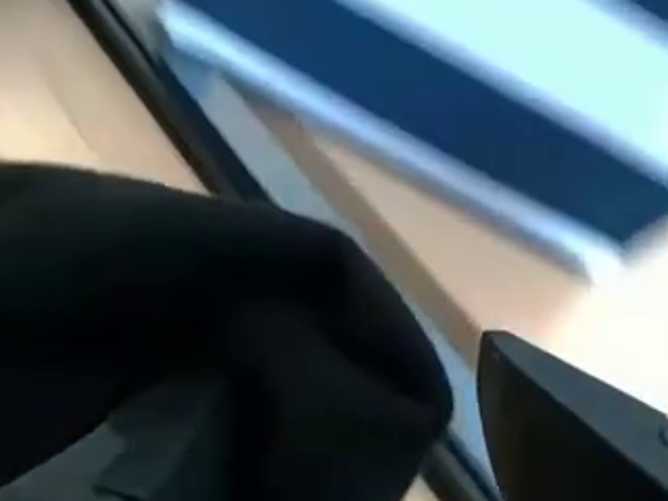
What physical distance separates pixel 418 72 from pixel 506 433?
318 mm

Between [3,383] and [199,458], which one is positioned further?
[3,383]

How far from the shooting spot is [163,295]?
0.101 metres

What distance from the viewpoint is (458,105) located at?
393mm

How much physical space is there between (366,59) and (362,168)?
7.2 cm

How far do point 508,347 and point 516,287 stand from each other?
0.345 m

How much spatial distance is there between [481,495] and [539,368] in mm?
268

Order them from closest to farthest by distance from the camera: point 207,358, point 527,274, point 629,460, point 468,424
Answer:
1. point 629,460
2. point 207,358
3. point 468,424
4. point 527,274

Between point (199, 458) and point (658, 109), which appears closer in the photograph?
point (199, 458)

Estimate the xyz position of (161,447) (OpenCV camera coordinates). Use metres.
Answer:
(-0.017, 0.020, 0.066)

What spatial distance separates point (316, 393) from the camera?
0.095m

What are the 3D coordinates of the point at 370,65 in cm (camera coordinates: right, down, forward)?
(2.0, -10.6, 39.1)

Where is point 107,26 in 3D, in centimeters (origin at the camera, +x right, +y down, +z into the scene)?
(-14.9, -14.7, 43.6)

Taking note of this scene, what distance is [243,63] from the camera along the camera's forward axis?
1.360 ft

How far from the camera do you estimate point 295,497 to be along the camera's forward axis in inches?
3.86

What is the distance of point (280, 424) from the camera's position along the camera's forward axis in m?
0.093

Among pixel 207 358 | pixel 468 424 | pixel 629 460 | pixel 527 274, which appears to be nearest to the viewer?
pixel 629 460

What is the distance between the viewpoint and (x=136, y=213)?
0.331ft

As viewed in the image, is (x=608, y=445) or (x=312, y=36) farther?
(x=312, y=36)

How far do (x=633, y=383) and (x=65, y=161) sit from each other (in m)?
0.360

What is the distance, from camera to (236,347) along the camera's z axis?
96 millimetres

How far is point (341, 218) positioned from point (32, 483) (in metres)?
0.362

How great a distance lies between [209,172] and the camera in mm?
393
